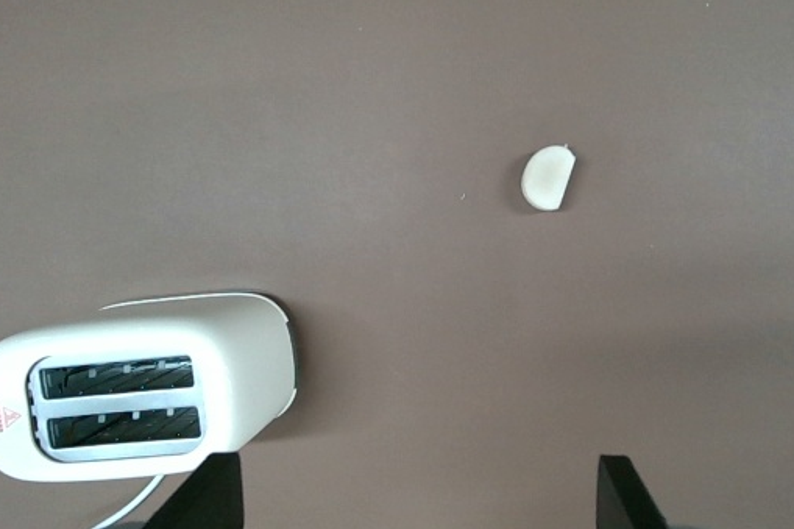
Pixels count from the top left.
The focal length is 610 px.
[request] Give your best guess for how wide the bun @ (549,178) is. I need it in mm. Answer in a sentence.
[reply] From the image, the width of the bun @ (549,178) is estimated at 44 mm.
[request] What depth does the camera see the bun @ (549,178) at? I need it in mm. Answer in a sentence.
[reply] Measured from the camera, the bun @ (549,178) is 594 mm away.
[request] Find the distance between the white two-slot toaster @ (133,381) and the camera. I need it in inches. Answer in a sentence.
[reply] In this image, the depth of the white two-slot toaster @ (133,381) is roughly 20.5 in.
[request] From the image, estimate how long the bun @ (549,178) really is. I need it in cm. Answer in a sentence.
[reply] At full length, the bun @ (549,178) measures close to 6.4 cm.
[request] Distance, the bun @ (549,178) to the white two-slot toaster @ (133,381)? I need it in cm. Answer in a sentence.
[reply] The actual distance between the bun @ (549,178) and the white two-slot toaster @ (133,381) is close to 42.2 cm.
